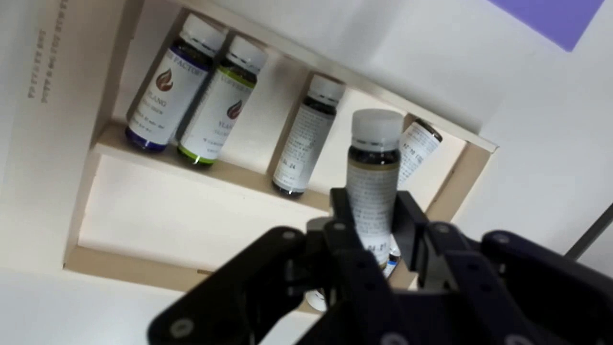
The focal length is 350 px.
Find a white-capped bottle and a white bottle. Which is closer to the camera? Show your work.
White-capped bottle: pixel (316, 114), depth ≈ 21.5 cm
White bottle: pixel (235, 78), depth ≈ 19.4 cm
Comparison: 19.4 < 21.5
Answer: white bottle
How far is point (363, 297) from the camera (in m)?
0.084
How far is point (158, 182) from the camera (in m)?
0.231
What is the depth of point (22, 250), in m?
0.203
